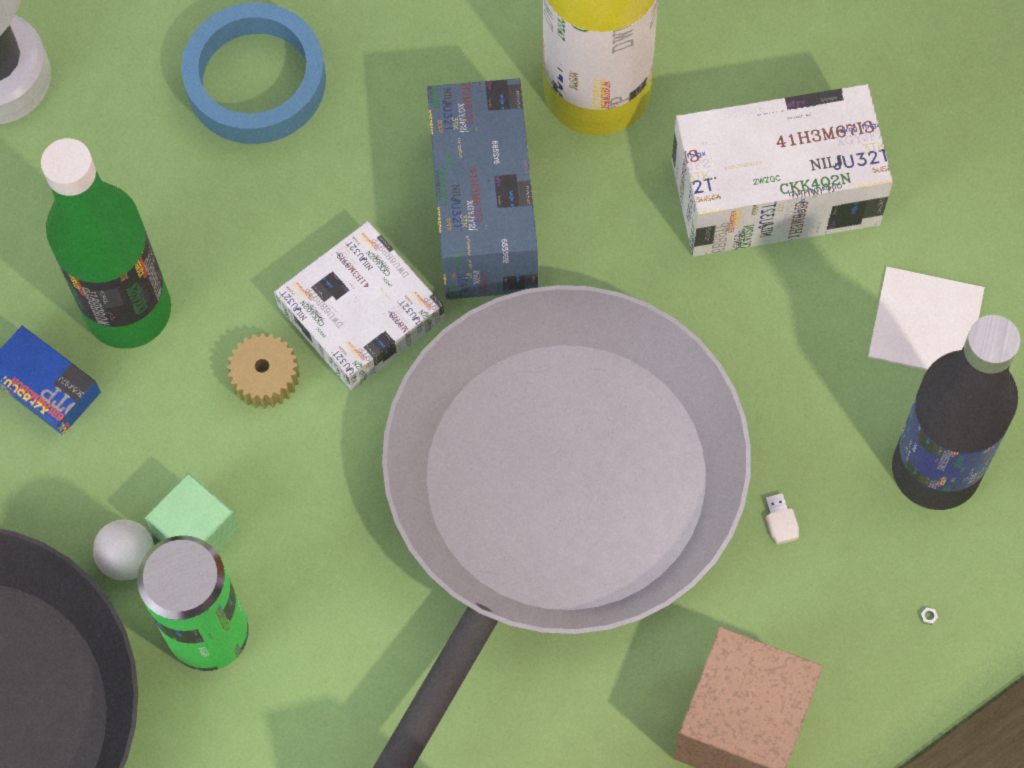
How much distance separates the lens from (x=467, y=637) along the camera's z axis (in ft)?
5.154

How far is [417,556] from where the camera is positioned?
5.229ft

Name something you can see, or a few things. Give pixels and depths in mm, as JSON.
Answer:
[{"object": "can", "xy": [193, 602], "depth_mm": 1493}, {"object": "box", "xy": [780, 170], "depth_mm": 1657}]

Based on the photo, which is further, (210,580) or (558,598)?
(558,598)

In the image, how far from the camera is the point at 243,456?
166.7 cm

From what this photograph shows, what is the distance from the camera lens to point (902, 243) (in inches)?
67.51

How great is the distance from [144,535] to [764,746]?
1.390ft

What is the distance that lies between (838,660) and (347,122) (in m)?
0.510

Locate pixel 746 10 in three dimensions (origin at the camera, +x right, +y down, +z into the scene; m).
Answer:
(0.168, -0.268, 1.781)

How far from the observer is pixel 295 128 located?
5.738 ft

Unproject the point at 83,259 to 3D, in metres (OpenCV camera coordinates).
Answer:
(-0.269, -0.078, 1.561)

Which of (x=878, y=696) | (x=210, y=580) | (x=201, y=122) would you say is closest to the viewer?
(x=210, y=580)

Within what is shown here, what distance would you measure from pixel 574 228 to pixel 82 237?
35.8 cm

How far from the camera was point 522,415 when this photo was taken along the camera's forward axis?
65.76 inches

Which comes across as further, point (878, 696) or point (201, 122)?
point (201, 122)

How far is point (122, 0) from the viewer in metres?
1.792

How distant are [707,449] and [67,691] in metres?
0.448

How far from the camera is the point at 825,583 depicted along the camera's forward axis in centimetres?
163.0
